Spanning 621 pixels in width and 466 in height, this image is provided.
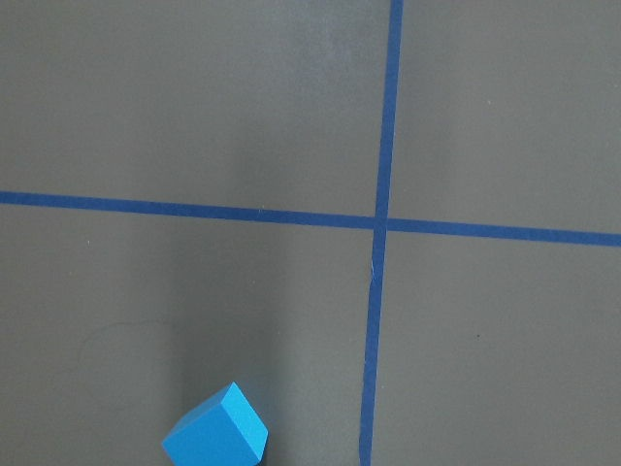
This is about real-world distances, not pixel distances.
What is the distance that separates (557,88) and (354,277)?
0.222 m

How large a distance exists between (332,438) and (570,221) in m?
0.256

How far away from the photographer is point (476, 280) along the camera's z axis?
35.7cm

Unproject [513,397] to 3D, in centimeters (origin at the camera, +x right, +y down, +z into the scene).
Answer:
(16.1, 13.2, 35.5)

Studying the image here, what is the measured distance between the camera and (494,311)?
0.356 metres

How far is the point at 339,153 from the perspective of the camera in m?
0.359

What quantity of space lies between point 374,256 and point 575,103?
203 mm

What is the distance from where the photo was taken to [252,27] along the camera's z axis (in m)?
0.361

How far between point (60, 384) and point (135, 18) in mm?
301

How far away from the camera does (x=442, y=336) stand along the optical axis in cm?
35.7

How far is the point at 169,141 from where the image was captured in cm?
36.1

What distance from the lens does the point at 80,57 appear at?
362 mm

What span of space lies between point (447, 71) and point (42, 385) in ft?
1.352

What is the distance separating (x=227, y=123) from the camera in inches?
14.19

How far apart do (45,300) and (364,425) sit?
0.275 metres

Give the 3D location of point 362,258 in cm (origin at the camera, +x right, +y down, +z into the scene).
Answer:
(4.1, 2.2, 35.8)

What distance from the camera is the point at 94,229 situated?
1.181ft

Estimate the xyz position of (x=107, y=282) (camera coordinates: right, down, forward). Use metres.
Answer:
(-0.163, 0.041, 0.359)
